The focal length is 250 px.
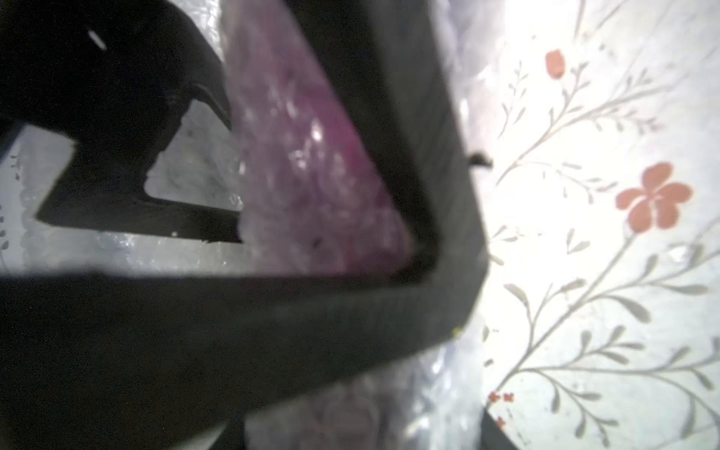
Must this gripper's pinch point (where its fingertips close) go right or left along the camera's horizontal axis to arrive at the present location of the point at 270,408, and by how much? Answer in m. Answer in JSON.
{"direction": "left", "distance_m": 0.018}

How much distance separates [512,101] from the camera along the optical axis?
0.282 feet

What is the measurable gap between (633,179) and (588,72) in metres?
0.04

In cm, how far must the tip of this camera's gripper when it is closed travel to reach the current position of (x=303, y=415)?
3.8

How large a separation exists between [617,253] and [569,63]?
0.06 metres

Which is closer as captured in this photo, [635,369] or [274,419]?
[274,419]

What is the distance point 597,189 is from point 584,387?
0.07 meters

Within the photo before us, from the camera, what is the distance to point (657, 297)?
0.267ft

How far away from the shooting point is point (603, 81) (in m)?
0.08

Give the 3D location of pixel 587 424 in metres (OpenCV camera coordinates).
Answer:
(0.082, 0.068, 0.091)

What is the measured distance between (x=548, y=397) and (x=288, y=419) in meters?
0.09

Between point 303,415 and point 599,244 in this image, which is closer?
point 303,415

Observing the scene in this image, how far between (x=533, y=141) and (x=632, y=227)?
4.0 cm

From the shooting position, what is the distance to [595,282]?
0.280 feet

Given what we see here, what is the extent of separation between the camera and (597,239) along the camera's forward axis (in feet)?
0.28

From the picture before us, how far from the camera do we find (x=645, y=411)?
0.09 meters

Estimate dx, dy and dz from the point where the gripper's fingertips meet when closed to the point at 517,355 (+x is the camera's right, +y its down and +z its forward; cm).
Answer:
(5.9, -0.5, -0.1)

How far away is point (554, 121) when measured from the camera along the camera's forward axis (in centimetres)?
8.3

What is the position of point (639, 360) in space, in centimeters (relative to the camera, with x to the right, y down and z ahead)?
(9.4, 4.3, 8.5)

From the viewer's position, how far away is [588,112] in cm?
8.1

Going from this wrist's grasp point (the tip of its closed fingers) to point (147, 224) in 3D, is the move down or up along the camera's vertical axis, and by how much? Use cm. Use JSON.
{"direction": "up", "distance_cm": 5.0}

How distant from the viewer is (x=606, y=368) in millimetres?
87

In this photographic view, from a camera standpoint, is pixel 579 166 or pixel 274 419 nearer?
pixel 274 419

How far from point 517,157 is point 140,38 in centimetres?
11.9

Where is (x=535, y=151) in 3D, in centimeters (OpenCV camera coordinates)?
(6.0, -2.3, 8.6)
